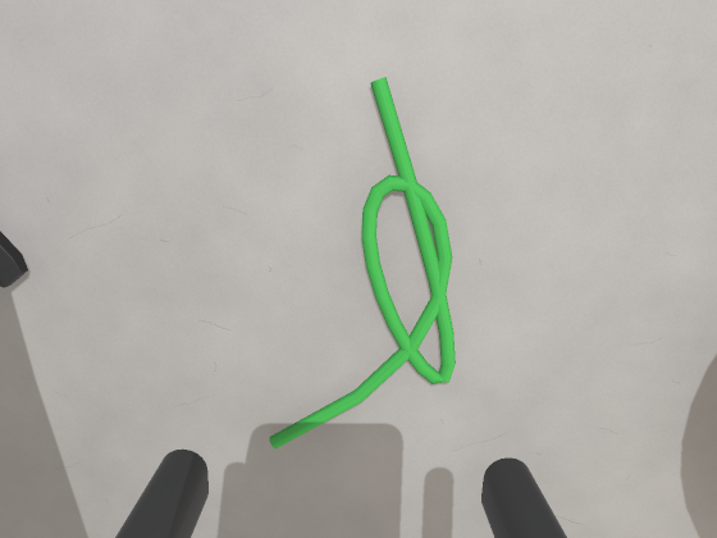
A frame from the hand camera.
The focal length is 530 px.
(1) Tell me the sideways offset of pixel (94, 282) relative to the end effector. (Unit: cm) Digits only. Positive means right.
Solution: -10.0
(2) how much the gripper must go left-right, up-down and front-back for touching pixel (672, 63), in cm? Digits only. Count right and up and forward as positive.
Solution: +11.2, +10.6, +8.6
(3) Would you need to slide right to line up with pixel (407, 424)?
Solution: Yes.
(4) How much reach is still needed along the approach axis to get level with pixel (94, 282), in cm? Digits only.
Solution: 9.0
(5) remaining end effector advance to pixel (407, 424), in cm? Digits only.
Solution: 9.0
